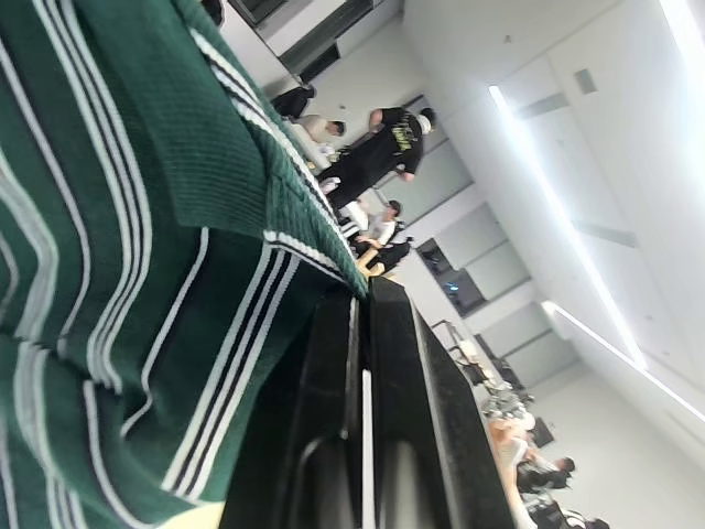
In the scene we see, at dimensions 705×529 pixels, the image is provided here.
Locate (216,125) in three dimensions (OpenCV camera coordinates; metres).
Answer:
(-0.032, -0.035, 0.076)

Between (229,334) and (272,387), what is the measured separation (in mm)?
41

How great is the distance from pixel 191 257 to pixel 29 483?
0.288 ft

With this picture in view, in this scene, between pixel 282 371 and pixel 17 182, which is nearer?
pixel 282 371

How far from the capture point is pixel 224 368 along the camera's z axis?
9.7 cm

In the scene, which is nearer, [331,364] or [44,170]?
[331,364]

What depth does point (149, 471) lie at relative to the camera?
0.317ft

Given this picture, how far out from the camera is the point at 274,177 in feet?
0.25

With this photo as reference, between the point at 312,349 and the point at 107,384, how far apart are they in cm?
7.9

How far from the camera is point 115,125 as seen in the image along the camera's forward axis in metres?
0.09

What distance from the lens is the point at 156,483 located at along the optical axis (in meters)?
0.10

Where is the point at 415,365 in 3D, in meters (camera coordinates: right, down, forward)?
(0.011, 0.016, 0.061)

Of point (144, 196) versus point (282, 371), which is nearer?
point (282, 371)

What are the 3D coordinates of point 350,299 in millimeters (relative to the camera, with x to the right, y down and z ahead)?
(-1, 5, 80)

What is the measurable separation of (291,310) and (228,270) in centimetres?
2.0

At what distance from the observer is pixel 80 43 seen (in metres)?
0.08

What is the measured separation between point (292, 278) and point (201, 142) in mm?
39

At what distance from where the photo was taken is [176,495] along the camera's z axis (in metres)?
0.10

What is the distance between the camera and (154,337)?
0.322 feet

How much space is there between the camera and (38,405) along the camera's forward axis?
97 millimetres
